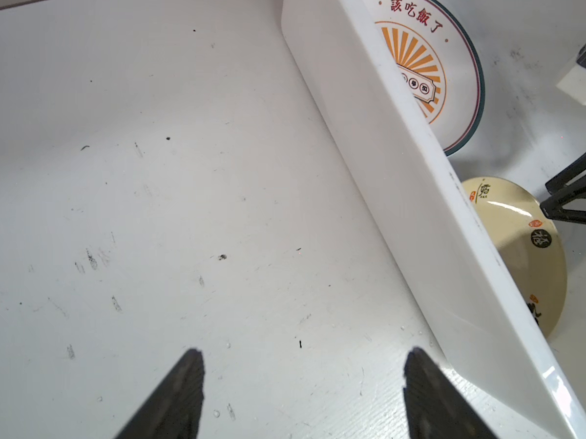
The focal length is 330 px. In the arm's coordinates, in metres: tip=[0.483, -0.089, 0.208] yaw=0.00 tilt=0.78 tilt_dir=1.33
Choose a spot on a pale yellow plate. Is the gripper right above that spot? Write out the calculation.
Pale yellow plate: pixel (525, 236)
Spot straight below the gripper: (246, 310)
Offset right in the image: about 0.275 m
Offset up in the image: about 0.058 m
Image right, in the arm's axes = (cos(yaw), sin(yaw)) = (cos(0.00), sin(0.00)) = (1.000, 0.000)
Image up, in the arm's axes = (-sin(yaw), cos(yaw)) = (0.000, 1.000)
Move = offset right * image right + offset up * image up = 0.275 * (1.000, 0.000) + 0.058 * (0.000, 1.000) = (0.275, 0.058) m
Target = tip + move = (0.483, -0.089) + (0.275, 0.058) = (0.758, -0.031) m
Length of the move = sqrt(0.275^2 + 0.058^2) = 0.281 m
Lined up (within 0.02 m)? 0.281 >= 0.02, so no
